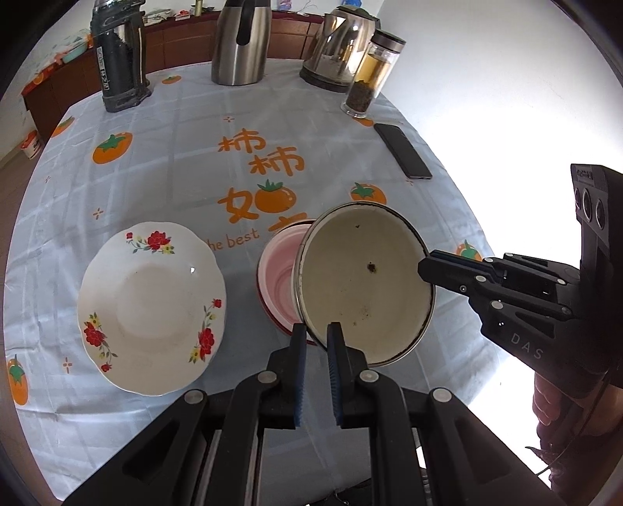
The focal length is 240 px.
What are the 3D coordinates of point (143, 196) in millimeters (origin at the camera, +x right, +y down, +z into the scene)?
(-242, -102, 267)

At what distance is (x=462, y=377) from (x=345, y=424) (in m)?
0.33

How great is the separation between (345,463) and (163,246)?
323mm

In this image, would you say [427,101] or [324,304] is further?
[427,101]

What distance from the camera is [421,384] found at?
270mm

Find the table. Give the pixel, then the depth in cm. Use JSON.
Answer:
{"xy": [187, 163], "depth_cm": 30.3}

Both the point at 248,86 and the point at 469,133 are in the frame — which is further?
the point at 469,133

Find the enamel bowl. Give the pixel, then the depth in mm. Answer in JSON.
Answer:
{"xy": [366, 284], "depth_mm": 186}

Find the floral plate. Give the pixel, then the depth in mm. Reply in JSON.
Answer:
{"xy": [152, 307], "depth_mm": 211}

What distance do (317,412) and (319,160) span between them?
36.3 centimetres

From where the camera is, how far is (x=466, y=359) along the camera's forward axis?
301 millimetres

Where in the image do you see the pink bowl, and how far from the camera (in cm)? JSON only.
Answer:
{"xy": [278, 276], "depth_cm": 24.2}

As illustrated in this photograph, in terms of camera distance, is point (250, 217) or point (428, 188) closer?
point (250, 217)

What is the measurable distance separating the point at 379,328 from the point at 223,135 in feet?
1.24

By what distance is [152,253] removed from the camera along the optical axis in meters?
0.22

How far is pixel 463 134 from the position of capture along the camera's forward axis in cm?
116.7

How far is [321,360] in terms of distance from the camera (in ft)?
0.83

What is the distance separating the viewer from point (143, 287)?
21.4 cm

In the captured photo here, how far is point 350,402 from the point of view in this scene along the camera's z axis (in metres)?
0.07

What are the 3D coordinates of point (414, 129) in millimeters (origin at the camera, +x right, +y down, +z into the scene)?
(264, -363, 511)

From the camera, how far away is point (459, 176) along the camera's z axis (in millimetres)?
1320
